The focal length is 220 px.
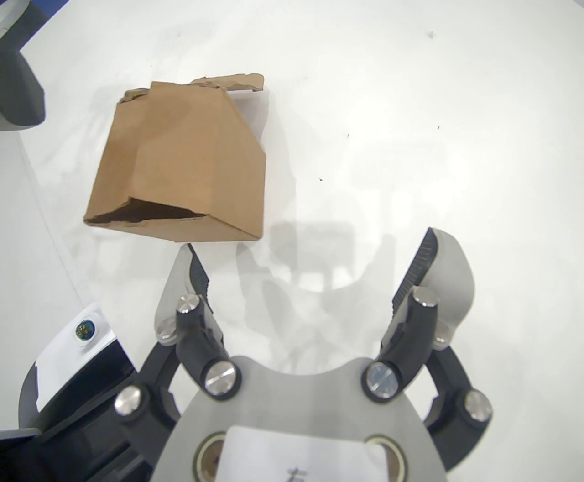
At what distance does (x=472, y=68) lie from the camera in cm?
19.2

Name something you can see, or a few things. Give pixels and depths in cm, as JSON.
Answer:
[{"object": "carton", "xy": [183, 169], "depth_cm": 10.4}]

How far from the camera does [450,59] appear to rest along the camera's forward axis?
19.7cm

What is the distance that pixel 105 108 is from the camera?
0.233 m

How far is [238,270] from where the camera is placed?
181mm

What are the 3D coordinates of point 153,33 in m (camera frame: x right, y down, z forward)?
(-0.179, -0.244, 0.247)

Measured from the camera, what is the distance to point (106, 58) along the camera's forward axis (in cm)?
25.0

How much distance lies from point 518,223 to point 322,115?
0.591 ft

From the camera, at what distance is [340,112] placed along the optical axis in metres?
0.198

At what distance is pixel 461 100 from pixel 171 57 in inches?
11.87

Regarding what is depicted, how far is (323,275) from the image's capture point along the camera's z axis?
0.566 ft

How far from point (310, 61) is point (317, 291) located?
0.219m

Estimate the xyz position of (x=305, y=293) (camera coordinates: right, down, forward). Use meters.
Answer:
(0.007, 0.048, 0.172)

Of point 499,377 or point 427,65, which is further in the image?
point 427,65

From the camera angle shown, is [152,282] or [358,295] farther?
[152,282]

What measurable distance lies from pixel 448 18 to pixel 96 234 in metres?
0.413

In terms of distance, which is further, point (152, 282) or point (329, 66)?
point (329, 66)

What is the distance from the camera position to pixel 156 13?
0.256 metres
